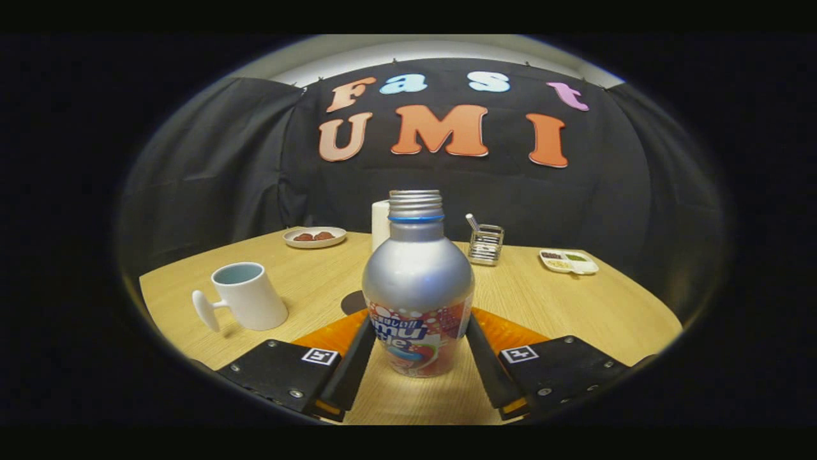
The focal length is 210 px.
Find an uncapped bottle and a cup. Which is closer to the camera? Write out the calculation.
Uncapped bottle: pixel (418, 287), depth ≈ 9.5 cm
Cup: pixel (246, 295), depth ≈ 16.7 cm
Compare the depths: 9.5 < 16.7
Answer: uncapped bottle
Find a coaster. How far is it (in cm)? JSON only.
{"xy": [352, 302], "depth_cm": 30.0}
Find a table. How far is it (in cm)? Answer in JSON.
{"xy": [574, 306], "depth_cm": 27.5}
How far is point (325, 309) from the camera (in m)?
0.273
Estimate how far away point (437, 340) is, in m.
0.106
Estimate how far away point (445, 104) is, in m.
0.713
